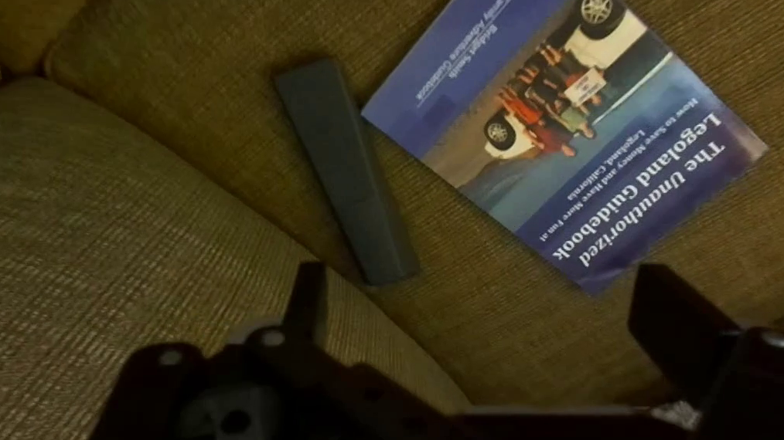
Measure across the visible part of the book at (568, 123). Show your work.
Physical size ≈ 15.2 cm
Endpoints: (492, 217), (647, 27)
Apparent size = √((647 − 492)² + (217 − 27)²) = 245 px
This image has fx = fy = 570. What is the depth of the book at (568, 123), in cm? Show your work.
Distance = focal length × physical size / apparent size = 570 × 15.2 / 245 = 35.4 cm
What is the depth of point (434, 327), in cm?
46.0
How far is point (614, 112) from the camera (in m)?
0.371
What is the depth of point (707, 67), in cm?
36.3
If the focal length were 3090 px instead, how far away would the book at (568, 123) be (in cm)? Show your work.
Distance = focal length × physical size / apparent size = 3090 × 15.2 / 245 = 191.7 cm
